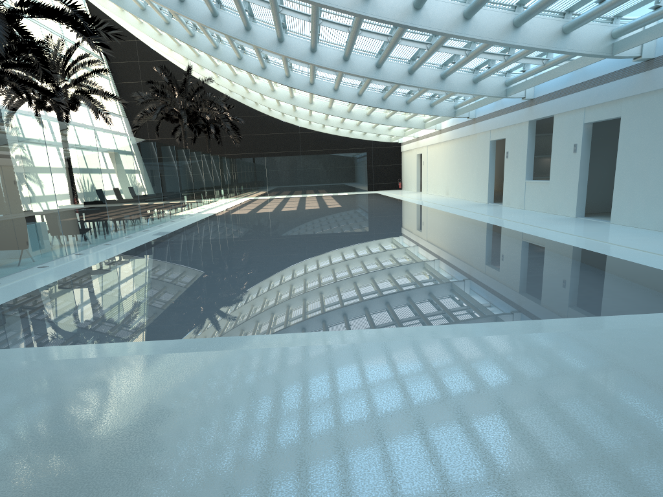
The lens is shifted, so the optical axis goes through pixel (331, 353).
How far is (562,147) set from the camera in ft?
49.2

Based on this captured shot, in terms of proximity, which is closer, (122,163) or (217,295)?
(217,295)

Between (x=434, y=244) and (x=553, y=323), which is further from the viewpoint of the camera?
(x=434, y=244)

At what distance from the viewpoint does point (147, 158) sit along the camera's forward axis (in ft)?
58.9

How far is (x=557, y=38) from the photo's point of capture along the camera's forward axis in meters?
10.7

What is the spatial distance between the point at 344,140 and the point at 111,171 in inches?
1122

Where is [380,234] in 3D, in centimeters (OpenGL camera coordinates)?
(114, 279, -1322)

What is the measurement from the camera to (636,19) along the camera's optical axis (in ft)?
32.7

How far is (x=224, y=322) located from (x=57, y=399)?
7.34ft

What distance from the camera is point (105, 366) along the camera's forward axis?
4459mm

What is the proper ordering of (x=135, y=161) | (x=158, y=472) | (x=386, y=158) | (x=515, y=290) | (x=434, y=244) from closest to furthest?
(x=158, y=472)
(x=515, y=290)
(x=434, y=244)
(x=135, y=161)
(x=386, y=158)

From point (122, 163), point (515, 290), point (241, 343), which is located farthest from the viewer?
point (122, 163)

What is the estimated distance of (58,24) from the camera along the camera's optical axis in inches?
1223

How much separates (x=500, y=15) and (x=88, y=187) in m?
9.41

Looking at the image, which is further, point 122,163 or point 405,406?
point 122,163

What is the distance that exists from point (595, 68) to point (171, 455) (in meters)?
14.2

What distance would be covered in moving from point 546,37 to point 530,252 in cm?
452

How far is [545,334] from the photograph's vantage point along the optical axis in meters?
4.73

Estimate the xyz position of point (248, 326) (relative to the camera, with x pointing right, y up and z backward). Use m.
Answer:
(-0.82, 0.27, -5.63)

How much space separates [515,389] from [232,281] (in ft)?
17.7

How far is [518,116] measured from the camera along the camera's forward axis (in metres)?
17.9

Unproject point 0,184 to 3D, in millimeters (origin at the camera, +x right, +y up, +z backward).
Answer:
(-5428, 2767, -9252)

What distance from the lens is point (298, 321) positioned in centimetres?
574
